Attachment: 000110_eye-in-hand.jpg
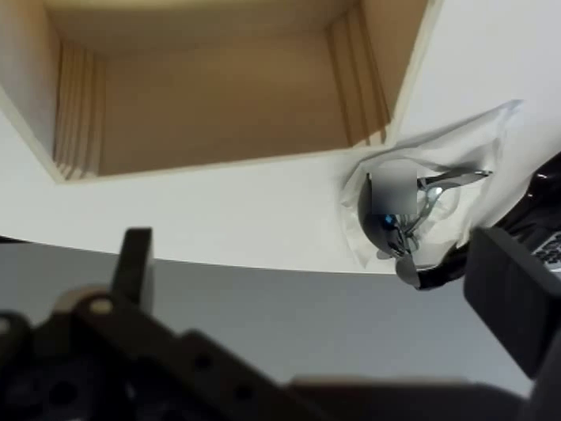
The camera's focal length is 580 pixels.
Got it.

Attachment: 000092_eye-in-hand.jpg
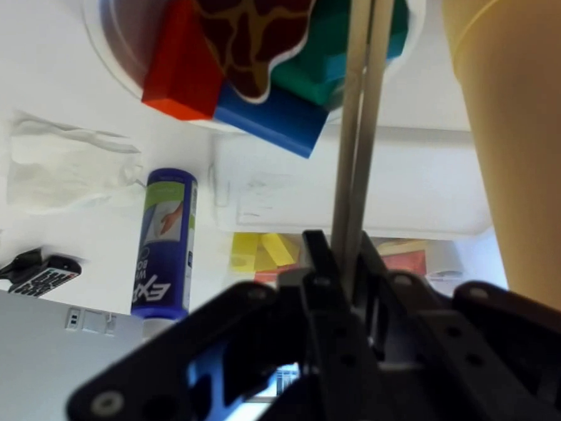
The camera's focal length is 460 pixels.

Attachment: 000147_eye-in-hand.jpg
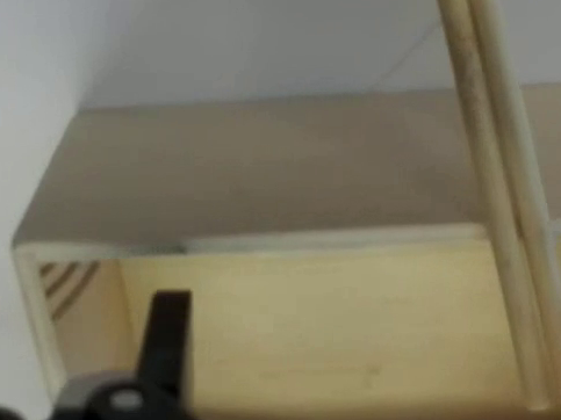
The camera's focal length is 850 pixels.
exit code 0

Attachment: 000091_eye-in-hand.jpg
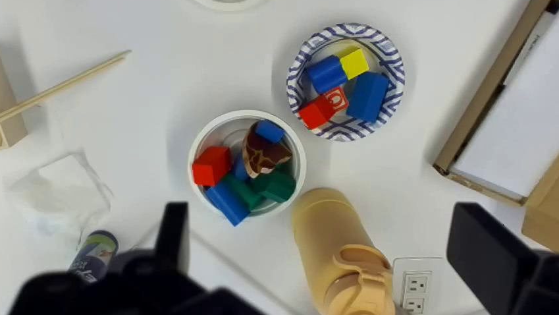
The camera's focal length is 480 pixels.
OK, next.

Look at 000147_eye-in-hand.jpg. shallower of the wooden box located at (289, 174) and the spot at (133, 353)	the wooden box located at (289, 174)
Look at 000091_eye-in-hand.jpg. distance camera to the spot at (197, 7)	60.1 centimeters
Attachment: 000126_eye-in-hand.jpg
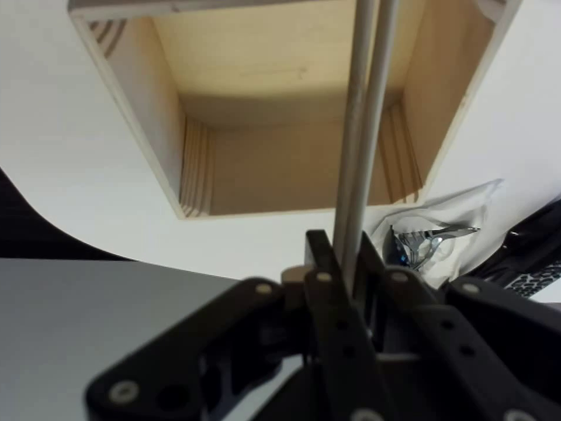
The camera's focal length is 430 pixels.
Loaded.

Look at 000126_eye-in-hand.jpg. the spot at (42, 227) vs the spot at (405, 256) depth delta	146.5 centimeters
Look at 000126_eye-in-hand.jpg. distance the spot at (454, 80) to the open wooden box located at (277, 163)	9.9 centimeters
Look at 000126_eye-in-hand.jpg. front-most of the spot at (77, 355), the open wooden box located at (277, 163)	the open wooden box located at (277, 163)
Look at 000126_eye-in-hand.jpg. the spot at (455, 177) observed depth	32.1 centimeters
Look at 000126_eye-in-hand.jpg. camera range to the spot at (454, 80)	17.4 centimeters
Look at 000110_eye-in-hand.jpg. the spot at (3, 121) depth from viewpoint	26.6 centimeters
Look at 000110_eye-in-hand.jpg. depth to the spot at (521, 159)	39.2 centimeters
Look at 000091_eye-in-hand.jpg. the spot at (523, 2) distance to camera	64.4 centimeters
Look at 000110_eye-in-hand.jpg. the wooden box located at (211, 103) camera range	22.3 centimeters
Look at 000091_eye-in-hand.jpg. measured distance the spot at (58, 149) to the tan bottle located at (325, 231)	37.6 centimeters
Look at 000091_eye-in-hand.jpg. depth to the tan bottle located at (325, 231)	58.4 centimeters
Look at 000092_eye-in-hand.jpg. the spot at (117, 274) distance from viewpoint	74.1 centimeters
